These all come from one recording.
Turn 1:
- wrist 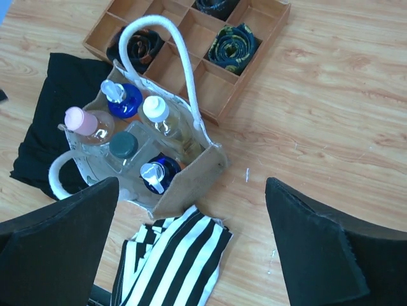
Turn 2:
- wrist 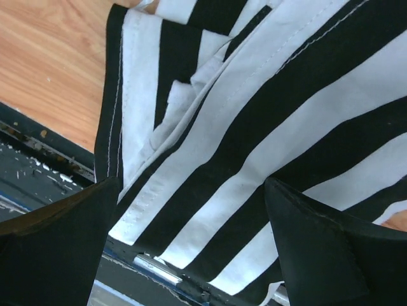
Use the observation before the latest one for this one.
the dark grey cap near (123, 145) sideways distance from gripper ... Left by 9.4 centimetres.
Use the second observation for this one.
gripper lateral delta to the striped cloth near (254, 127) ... Right by 3.2 centimetres.
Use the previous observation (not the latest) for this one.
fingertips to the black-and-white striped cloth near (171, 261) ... 33.7 centimetres.
